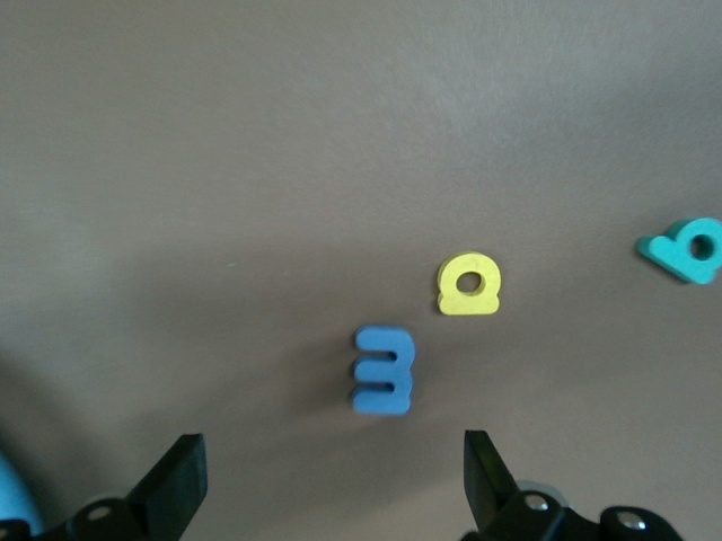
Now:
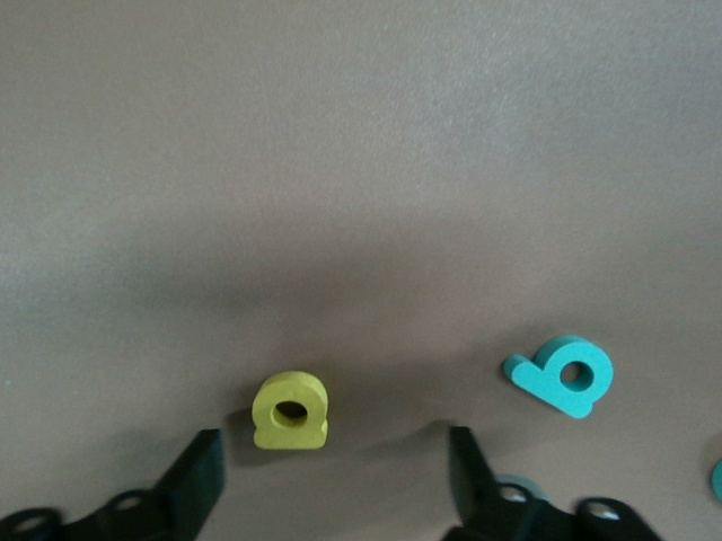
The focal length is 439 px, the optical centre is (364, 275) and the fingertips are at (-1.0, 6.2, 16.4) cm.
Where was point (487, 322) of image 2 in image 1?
[625, 206]
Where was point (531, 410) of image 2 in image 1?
[664, 279]
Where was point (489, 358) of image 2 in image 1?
[626, 237]
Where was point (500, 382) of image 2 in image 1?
[634, 258]
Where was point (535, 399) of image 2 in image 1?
[668, 268]
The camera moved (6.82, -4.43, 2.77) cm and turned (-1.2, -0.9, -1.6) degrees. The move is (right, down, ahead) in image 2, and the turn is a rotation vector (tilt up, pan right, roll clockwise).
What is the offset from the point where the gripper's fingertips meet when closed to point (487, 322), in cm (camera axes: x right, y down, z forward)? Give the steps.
Same point in image 1: (625, 206)
Lens distortion: small
Corrected for the turn = (625, 206) rotated by (1.2, 0.9, 1.6) degrees = (637, 203)
Parallax in x = 637 − 487 = 150 px
Pixels from centre = 637 − 364 = 273 px
Depth = (focal length × move right − pixels from centre × move ahead) / parallax = (439 × 6.82 − 273 × 2.77) / 150 = (2993.98 − 756.21) / 150 = 2237.77 / 150 = 14.9 cm
Right of the camera = (x − centre x) × depth / focal length = (487 − 364) × 14.9 / 439 = 4.2 cm
Down from the camera = (y − centre y) × depth / focal length = (322 − 275) × 14.9 / 439 = 1.6 cm
From the fingertips = (right, down, depth) − fingertips = (4.2, 1.6, 14.9) − (-1.0, 6.2, 16.4) = (5.2, -4.6, -1.5) cm
Between the fingers? no
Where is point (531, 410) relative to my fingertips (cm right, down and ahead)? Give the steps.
Same point in image 1: (664, 279)
Lens distortion: small
Corrected for the turn = (664, 279) rotated by (1.2, 0.9, 1.6) degrees = (674, 278)
Parallax in x = 674 − 531 = 143 px
Pixels from centre = 674 − 364 = 310 px
Depth = (focal length × move right − pixels from centre × move ahead) / parallax = (439 × 6.82 − 310 × 2.77) / 143 = (2993.98 − 858.7) / 143 = 2135.28 / 143 = 14.9 cm
Right of the camera = (x − centre x) × depth / focal length = (531 − 364) × 14.9 / 439 = 5.7 cm
Down from the camera = (y − centre y) × depth / focal length = (410 − 275) × 14.9 / 439 = 4.6 cm
From the fingertips = (right, down, depth) − fingertips = (5.7, 4.6, 14.9) − (-1.0, 6.2, 16.4) = (6.7, -1.6, -1.5) cm
Between the fingers? no
